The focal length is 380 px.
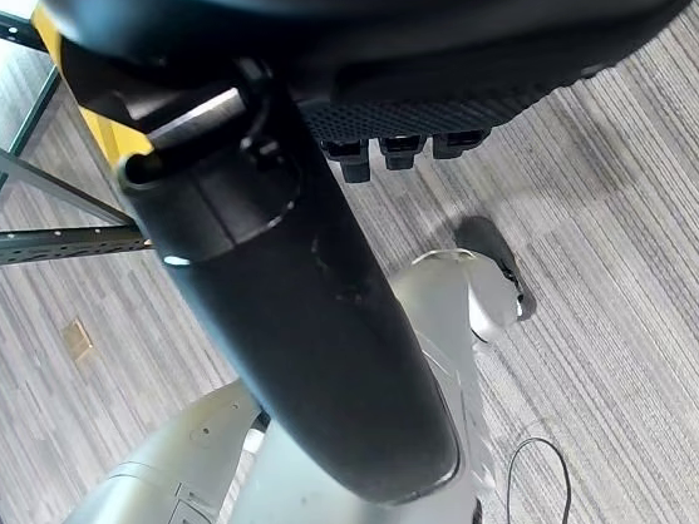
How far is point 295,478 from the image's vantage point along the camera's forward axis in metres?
0.145

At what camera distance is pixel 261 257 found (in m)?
0.065

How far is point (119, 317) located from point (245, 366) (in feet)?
4.040

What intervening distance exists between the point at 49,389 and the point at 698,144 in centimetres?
179.2

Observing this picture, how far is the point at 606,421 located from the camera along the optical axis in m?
0.593

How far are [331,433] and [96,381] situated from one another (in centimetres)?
139.5

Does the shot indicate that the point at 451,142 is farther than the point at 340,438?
Yes

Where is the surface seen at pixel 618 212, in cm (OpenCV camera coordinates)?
(39.7, -7.4, 55.4)

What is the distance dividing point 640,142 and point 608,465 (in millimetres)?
506

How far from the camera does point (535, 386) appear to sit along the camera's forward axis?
2.054 feet

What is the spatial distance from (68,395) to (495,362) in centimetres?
134.7

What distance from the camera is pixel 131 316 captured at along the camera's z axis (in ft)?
3.579

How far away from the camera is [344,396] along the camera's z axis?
79mm

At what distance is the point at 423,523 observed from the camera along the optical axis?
133mm

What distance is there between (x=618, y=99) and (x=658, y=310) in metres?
0.313

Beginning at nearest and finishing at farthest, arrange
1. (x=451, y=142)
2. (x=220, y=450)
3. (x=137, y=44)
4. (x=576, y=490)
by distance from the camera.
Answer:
(x=137, y=44)
(x=451, y=142)
(x=220, y=450)
(x=576, y=490)

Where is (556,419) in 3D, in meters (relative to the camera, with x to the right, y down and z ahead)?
(0.345, 0.262, 0.619)

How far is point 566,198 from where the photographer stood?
0.575 metres

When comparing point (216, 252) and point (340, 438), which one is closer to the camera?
point (216, 252)

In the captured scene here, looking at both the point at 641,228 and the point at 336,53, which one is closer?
the point at 336,53

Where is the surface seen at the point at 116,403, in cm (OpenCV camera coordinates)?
(-69.9, 42.3, 114.8)

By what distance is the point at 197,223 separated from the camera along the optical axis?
0.061 m

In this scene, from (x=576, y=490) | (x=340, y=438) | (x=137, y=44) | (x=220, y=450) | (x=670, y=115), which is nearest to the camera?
(x=137, y=44)
